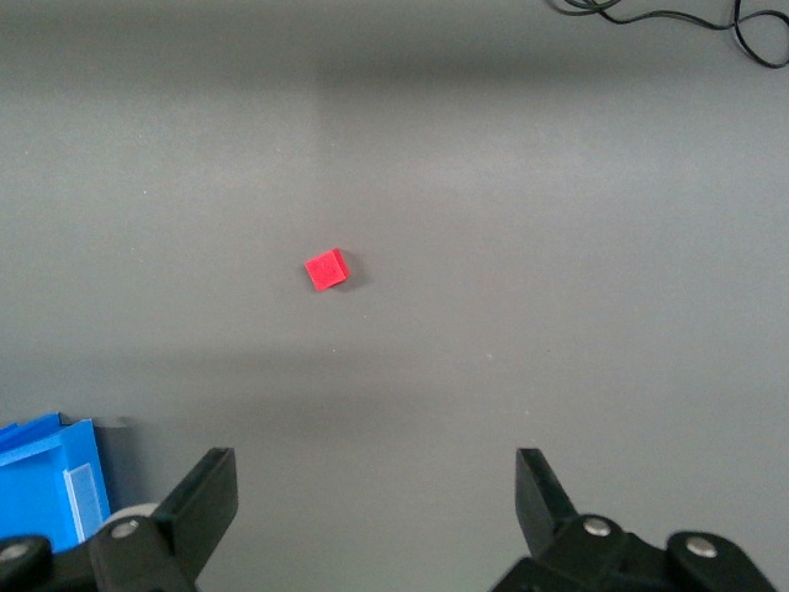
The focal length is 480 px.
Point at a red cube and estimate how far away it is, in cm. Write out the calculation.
Position in the image: (327, 269)
Edge pixels: (311, 278), (345, 261)
Size in the image = √((345 − 311)² + (278 − 261)²) = 38 px
True size ≈ 4.6 cm
Depth = focal length × true size / size in the image = 480 × 4.6 / 38 = 58.1 cm
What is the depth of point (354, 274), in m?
0.56
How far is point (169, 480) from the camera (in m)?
0.61
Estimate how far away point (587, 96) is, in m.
0.53
